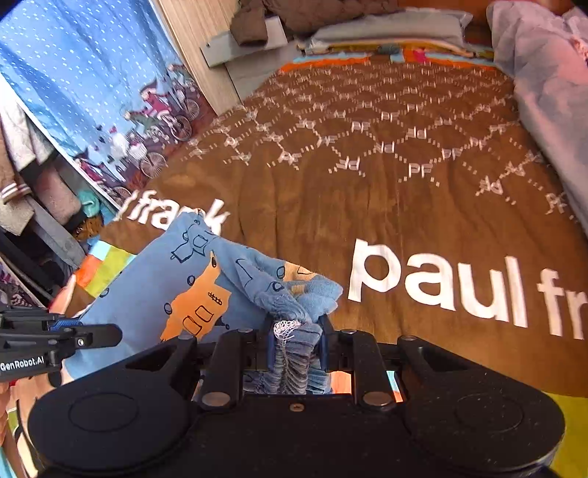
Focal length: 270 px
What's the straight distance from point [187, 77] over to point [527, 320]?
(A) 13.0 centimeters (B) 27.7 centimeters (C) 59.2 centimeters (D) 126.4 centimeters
D
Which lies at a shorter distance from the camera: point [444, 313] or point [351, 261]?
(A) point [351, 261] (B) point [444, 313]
B
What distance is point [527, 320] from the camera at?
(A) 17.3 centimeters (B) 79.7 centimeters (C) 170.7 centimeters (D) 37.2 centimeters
A
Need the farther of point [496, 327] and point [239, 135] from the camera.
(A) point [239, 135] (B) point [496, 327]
A
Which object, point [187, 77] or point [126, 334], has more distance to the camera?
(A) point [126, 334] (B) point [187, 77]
B
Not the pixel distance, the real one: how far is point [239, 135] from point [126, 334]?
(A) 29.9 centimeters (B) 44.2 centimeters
B
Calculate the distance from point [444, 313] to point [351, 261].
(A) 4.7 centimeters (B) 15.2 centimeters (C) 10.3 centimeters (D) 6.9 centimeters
C
